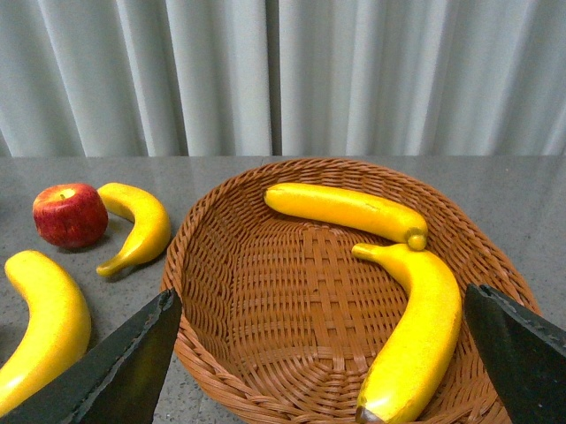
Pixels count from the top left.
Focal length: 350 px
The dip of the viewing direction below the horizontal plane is 29 degrees.
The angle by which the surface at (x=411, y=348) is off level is 5 degrees.
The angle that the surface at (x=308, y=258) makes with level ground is 1 degree.
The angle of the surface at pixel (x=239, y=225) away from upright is 29 degrees.
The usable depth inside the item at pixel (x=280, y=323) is 5.7 centimetres.
